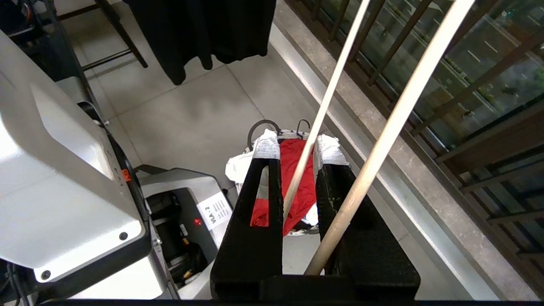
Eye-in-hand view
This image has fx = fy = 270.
farther one between the spot at [392, 96] and the spot at [140, 105]	The spot at [140, 105].
depth at the spot at [123, 107]	1.42 m.
the spot at [392, 96] / the spot at [211, 167] distance	0.85 m.
d(the spot at [140, 105], the spot at [171, 152])	0.32 m.
camera range gap the spot at [211, 167] over the spot at [429, 210]	0.26 m.
the spot at [175, 100] depth from viewpoint	1.44 m.
the spot at [429, 210] / the spot at [123, 107] distance	1.49 m.
